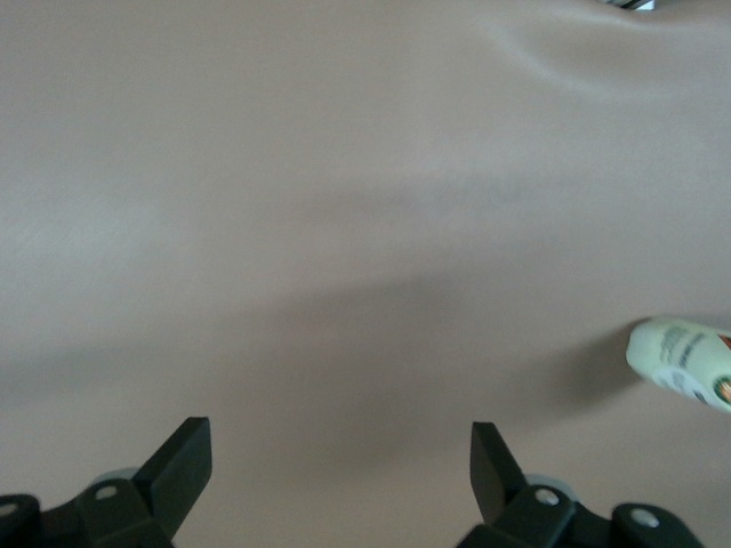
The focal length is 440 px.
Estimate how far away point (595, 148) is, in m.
0.45
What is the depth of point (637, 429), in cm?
52.0
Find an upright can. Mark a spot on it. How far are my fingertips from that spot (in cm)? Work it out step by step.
Where the fingertips would meet: at (341, 446), depth ≈ 16.4 cm
Upright can: at (682, 364), depth ≈ 42.5 cm
Ahead = object depth − fingertip depth = 42.5 − 16.4 = 26.1 cm
Right of the fingertips ≈ 31.4 cm
Down from the fingertips ≈ 2.1 cm
Straight-line distance = √(ahead² + right² + down²) = √(26.1² + 31.4² + 2.1²) = 40.9 cm
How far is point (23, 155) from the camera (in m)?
0.33
